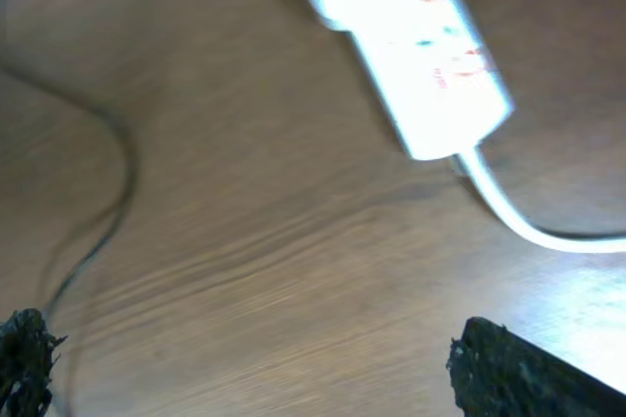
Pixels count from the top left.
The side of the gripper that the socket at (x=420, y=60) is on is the right.
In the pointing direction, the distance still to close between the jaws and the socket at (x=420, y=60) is 22.2 centimetres.
